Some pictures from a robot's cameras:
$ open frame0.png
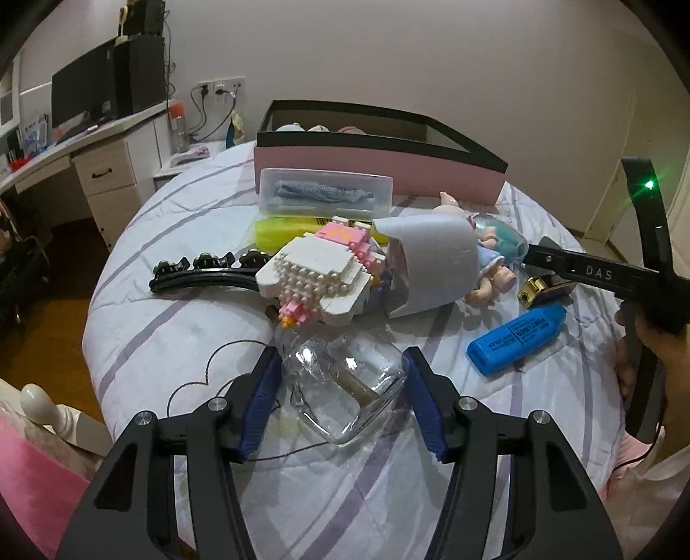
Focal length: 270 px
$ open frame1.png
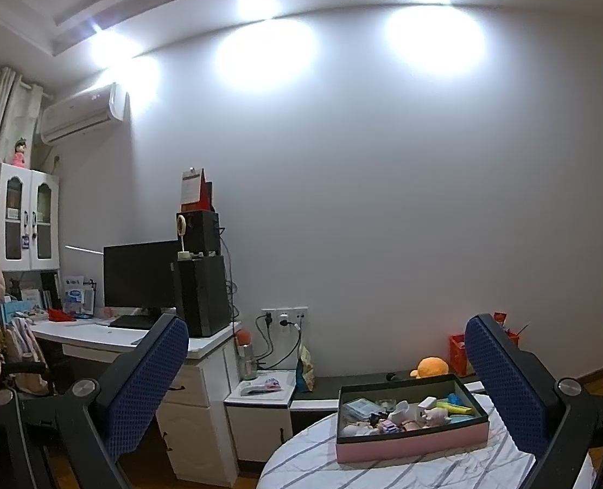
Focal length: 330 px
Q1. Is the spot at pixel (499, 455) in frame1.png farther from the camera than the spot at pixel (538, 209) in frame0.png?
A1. yep

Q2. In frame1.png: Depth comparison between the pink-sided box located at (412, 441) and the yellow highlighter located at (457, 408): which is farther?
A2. the yellow highlighter

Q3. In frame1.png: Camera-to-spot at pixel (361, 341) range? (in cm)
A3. 168.7 cm

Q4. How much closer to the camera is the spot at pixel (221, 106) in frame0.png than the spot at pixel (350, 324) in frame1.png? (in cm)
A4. 68.6 cm

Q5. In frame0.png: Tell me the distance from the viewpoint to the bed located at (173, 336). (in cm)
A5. 11.6 cm

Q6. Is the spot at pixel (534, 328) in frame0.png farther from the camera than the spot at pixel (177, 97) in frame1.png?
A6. nope

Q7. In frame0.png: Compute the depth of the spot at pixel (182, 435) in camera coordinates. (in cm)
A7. 6.2 cm

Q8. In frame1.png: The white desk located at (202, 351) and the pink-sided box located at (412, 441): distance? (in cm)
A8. 98.6 cm

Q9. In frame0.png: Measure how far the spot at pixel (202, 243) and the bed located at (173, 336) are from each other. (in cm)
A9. 7.7 cm

